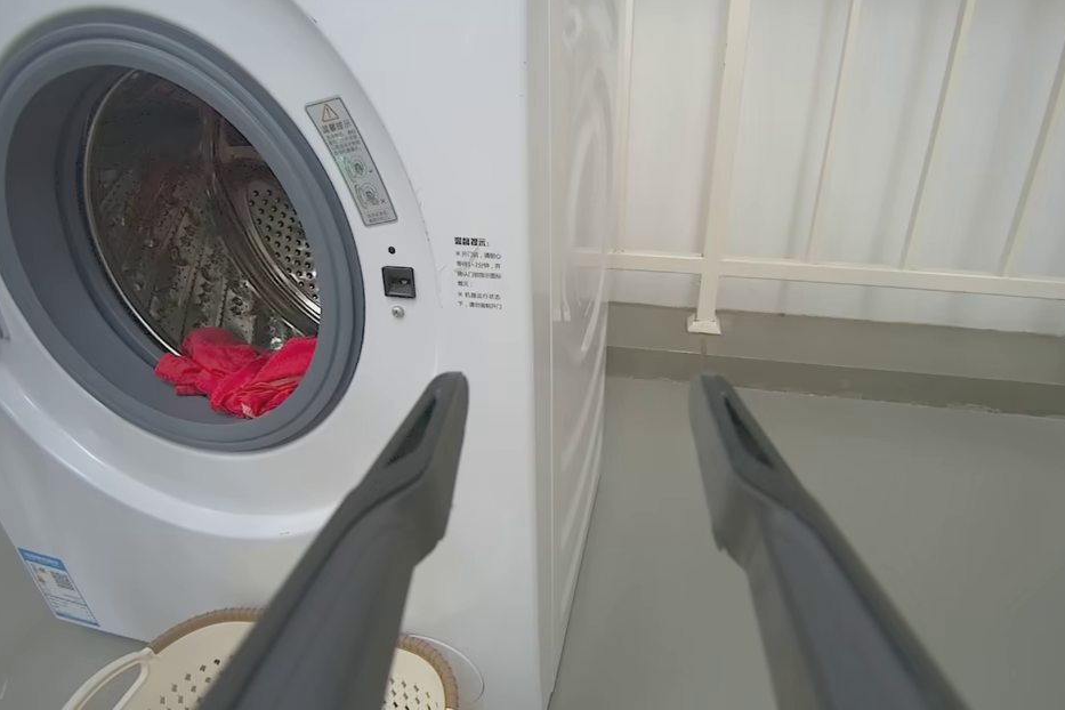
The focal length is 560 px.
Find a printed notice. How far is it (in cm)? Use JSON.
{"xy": [477, 268], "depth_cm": 34.0}
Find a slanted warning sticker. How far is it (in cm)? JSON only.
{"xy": [46, 569], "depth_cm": 58.3}
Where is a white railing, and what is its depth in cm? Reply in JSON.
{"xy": [711, 266], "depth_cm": 120.7}
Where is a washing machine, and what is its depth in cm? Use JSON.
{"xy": [224, 106], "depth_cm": 34.7}
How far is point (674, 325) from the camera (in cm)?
128.3
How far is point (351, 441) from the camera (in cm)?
44.1
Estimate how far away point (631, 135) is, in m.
1.187
